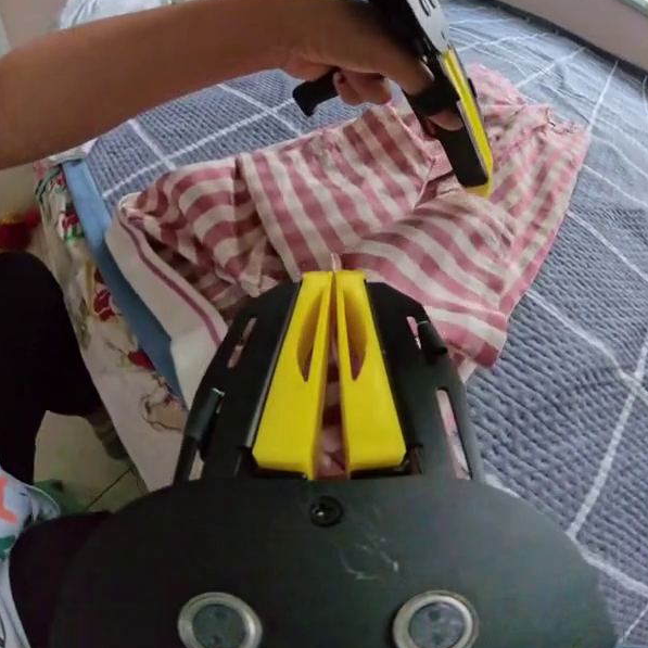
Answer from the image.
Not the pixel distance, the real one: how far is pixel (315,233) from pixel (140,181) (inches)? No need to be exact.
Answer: About 9in.
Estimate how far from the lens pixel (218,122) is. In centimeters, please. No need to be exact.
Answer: I'd estimate 32cm.
